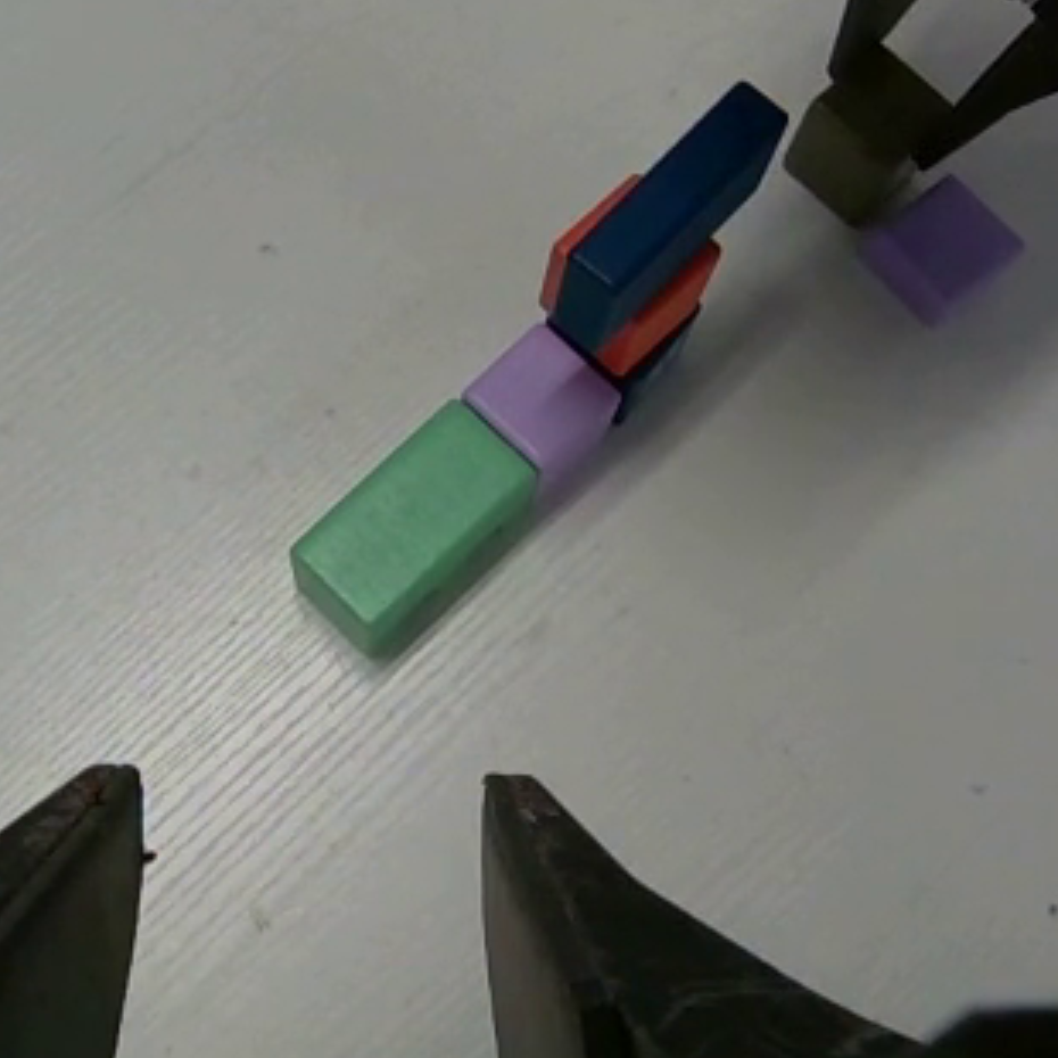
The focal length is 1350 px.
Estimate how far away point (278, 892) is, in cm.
34.1
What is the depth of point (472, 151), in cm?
39.0
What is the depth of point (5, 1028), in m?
0.097
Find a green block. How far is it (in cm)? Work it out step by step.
Position in the image: (441, 503)
Edges: (328, 614), (507, 446)
Apparent size = sqrt((507 - 328)**2 + (614 - 446)**2) = 245 px
Physical size ~ 6.2 cm
Depth = focal length * physical size / apparent size = 1350 * 6.2 / 245 = 34.2 cm
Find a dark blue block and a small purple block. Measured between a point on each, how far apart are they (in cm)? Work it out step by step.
Dark blue block: at (708, 175), depth ~ 29.0 cm
Small purple block: at (943, 244), depth ~ 36.5 cm
Difference across the image ~ 8.5 cm
Depth difference = 36.5 - 29.0 = 7.5 cm
Total distance = sqrt(difference across the image**2 + depth difference**2) = sqrt(8.5**2 + 7.5**2) = 11.3 cm
